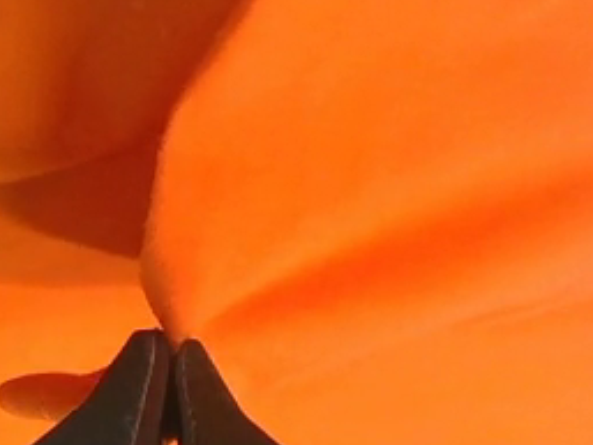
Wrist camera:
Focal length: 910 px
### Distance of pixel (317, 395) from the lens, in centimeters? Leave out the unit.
25.2

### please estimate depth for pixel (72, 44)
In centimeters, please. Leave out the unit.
16.7

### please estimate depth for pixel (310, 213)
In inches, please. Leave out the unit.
7.7

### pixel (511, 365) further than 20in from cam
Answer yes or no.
no

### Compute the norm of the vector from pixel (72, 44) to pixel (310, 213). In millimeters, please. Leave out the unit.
62

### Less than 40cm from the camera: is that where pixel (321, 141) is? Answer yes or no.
yes

